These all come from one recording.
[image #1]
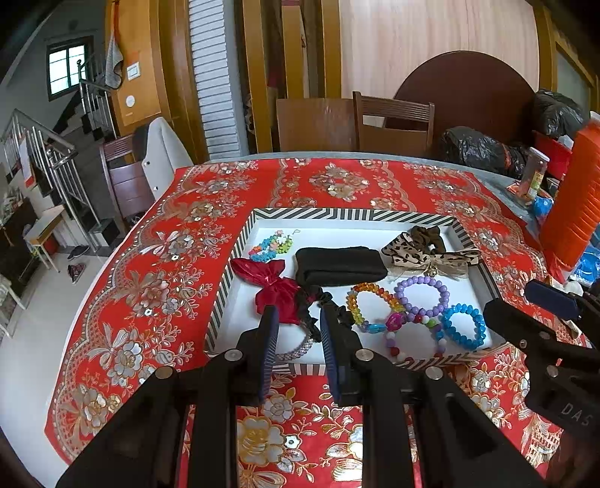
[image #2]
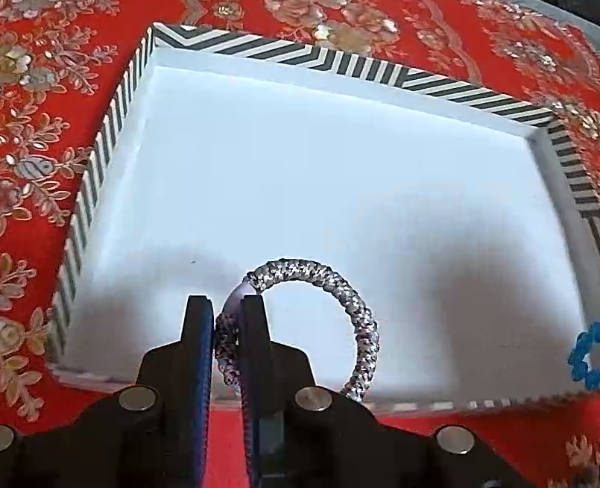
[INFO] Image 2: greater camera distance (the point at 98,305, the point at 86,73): the point at 86,73
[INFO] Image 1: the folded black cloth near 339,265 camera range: 26.1 centimetres
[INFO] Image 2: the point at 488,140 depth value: 33.8 centimetres
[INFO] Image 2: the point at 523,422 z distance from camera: 22.7 centimetres
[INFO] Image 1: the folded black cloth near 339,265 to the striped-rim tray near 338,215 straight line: 10.3 centimetres
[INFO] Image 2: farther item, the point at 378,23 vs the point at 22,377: the point at 378,23
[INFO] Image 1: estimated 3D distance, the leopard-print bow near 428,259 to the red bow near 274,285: 19.8 centimetres
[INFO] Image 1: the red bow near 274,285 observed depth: 24.5 centimetres
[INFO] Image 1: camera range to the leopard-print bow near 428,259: 27.0 centimetres
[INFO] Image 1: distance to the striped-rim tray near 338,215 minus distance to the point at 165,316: 8.8 centimetres
